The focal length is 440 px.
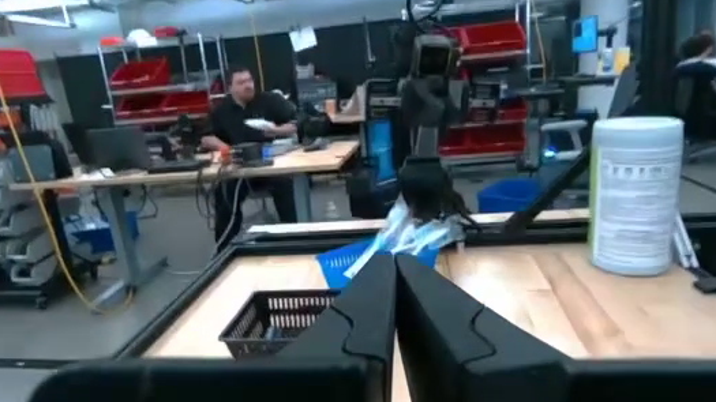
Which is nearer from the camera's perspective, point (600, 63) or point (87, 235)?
point (87, 235)

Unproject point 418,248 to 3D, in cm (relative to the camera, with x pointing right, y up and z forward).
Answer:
(8.7, -7.0, 64.7)

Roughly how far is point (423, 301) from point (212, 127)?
295.3cm

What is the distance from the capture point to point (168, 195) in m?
4.466

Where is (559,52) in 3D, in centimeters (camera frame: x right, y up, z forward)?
(180.7, 133.1, 393.5)

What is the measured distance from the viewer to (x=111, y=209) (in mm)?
2699

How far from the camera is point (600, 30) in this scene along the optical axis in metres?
3.428

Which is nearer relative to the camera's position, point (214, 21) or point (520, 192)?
point (520, 192)

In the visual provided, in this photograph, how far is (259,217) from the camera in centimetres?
283.8

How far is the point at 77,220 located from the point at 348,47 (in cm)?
284.8

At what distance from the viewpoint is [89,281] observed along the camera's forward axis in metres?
2.955

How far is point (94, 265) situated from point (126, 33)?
295.7 centimetres

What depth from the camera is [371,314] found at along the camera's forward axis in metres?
0.073

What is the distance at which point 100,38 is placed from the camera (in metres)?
4.757

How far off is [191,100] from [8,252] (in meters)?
2.557

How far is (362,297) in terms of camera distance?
0.080 metres

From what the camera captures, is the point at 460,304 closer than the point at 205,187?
Yes
